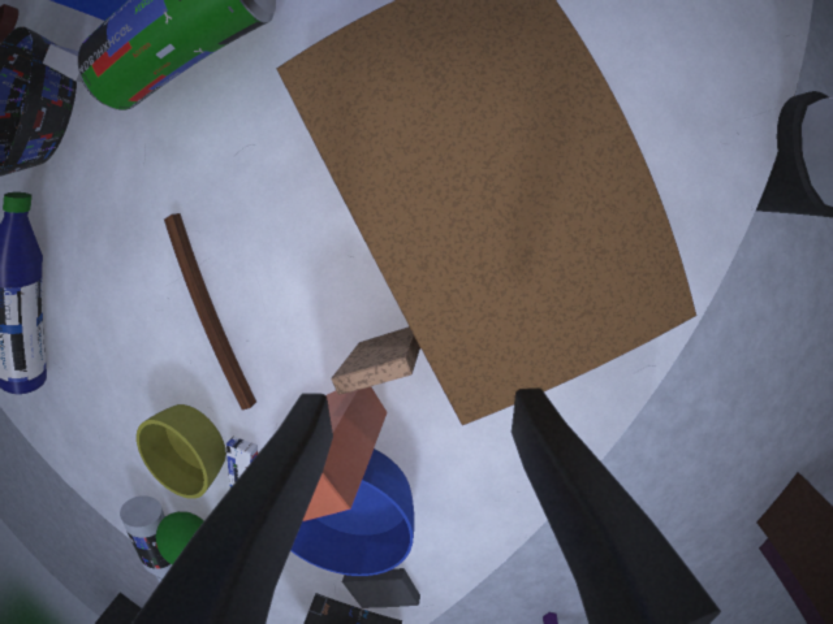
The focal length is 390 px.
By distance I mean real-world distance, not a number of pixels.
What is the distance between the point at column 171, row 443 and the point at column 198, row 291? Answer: About 15.0cm.
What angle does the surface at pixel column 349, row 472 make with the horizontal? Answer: About 90°.
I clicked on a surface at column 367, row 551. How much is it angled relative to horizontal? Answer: About 81°.
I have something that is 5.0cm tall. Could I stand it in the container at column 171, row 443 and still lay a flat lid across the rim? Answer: Nope.
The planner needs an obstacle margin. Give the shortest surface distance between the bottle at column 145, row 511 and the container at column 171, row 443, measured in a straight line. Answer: About 7.8cm.
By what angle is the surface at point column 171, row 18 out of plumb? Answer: About 52°.
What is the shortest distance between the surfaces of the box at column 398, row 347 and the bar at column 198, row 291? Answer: About 8.9cm.
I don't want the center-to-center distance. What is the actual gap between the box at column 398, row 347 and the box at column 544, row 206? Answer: About 0.5cm.
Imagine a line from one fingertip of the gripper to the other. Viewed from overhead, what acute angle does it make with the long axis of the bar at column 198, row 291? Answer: About 71°.
